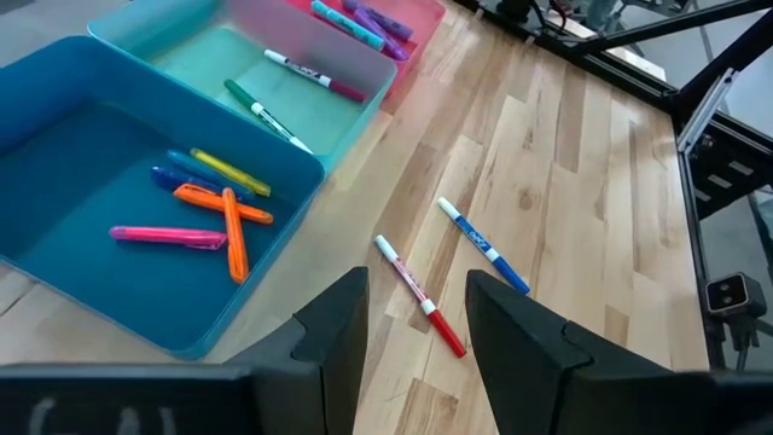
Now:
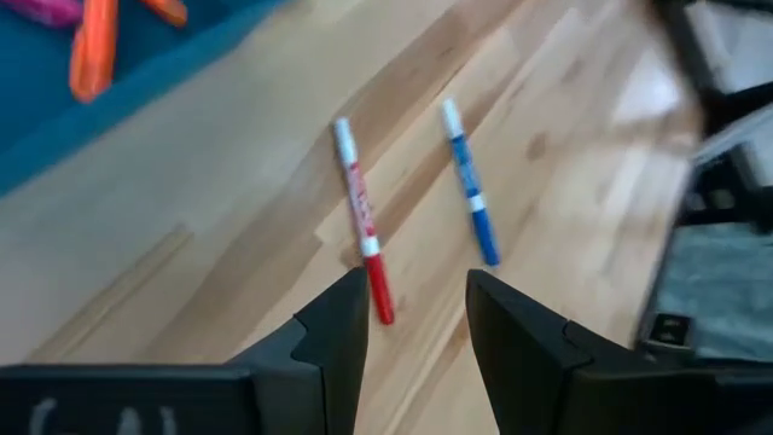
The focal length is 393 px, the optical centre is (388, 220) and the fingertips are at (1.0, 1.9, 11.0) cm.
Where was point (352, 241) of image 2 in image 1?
[415, 307]
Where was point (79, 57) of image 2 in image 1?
[232, 260]
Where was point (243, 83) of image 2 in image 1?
[313, 241]
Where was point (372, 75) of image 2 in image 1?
[386, 203]
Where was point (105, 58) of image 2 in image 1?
[243, 256]
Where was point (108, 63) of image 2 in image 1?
[244, 258]
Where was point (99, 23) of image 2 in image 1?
[236, 238]
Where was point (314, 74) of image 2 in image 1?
[350, 218]
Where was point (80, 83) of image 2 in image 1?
[236, 273]
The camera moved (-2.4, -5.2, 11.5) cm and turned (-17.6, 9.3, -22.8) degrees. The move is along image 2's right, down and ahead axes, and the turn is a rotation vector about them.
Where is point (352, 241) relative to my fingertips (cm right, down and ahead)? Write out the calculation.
Same point in image 1: (415, 307)
Lens distortion: small
With the camera's turn undone = (415, 307) rotated by (17.6, -9.3, 22.8) degrees = (341, 179)
Disparity in y = 179 - 241 = -62 px
Pixels from centre = 179 - 220 = -41 px
Depth = (focal length * move down - pixels from centre * move ahead) / disparity = (393 * (-5.2) - (-41) * 11.5) / (-62) = (-2043.6 - (-471.5)) / (-62) = -1572.1 / (-62) = 25.4 cm
Right of the camera = (x - centre x) * depth / focal length = (352 - 388) * 25.4 / 393 = -2.3 cm
Down from the camera = (y - centre y) * depth / focal length = (241 - 220) * 25.4 / 393 = 1.4 cm
Offset = (right, down, depth) - fingertips = (-2.3, 1.4, 25.4) - (1.0, 1.9, 11.0) = (-3.3, -0.5, 14.4) cm
Is that point where the fingertips would close? no
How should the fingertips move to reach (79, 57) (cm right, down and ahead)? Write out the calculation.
Same point in image 1: (232, 260)
Lens distortion: small
With the camera's turn undone = (232, 260) rotated by (17.6, -9.3, 22.8) degrees = (166, 52)
Disparity in x = 166 - 79 = 87 px
Pixels from centre = 166 - 388 = -222 px
Depth = (focal length * move right - pixels from centre * move ahead) / disparity = (393 * (-2.4) - (-222) * 11.5) / 87 = (-943.2 - (-2553)) / 87 = 1609.8 / 87 = 18.5 cm
Right of the camera ~ -14.8 cm
Down from the camera ~ -7.8 cm
Offset = (right, down, depth) - fingertips = (-14.8, -7.8, 18.5) - (1.0, 1.9, 11.0) = (-15.8, -9.7, 7.5) cm
Is that point where the fingertips would close? no
